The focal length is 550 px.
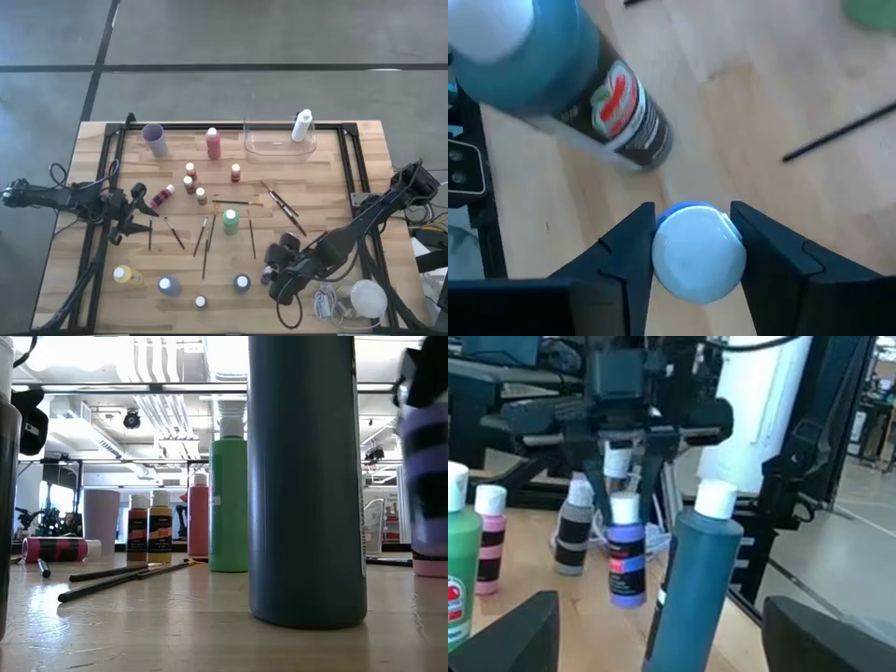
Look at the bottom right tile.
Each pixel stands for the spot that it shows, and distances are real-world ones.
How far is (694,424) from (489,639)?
38.5cm

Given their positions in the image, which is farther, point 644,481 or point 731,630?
point 731,630

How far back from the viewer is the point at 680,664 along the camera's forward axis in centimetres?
40.5

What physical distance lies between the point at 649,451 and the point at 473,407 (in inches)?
16.97

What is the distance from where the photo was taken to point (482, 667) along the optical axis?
0.229ft

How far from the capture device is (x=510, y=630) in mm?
83

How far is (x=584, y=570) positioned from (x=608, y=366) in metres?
0.248

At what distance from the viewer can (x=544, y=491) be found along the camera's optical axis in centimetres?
73.9

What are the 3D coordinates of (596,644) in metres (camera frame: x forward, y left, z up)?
(0.453, 0.065, -0.119)

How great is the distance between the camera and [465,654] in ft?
0.242

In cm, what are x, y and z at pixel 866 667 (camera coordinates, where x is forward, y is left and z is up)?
(7.6, -2.6, -2.2)

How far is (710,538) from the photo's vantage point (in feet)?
1.224

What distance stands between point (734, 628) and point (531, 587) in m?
0.202

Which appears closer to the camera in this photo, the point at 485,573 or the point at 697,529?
the point at 697,529

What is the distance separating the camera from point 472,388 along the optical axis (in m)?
0.748

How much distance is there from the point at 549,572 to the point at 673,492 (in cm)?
24.9

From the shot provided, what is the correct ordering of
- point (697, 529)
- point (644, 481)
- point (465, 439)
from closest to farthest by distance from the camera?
point (697, 529) → point (644, 481) → point (465, 439)

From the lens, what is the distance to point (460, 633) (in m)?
0.302

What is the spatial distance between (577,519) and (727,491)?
22.1 centimetres

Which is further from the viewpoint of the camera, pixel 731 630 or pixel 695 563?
pixel 731 630

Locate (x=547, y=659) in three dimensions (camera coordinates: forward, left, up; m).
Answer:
(0.091, 0.021, -0.027)

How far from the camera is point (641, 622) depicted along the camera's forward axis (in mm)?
505

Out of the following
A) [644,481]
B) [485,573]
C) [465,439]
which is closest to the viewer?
[644,481]
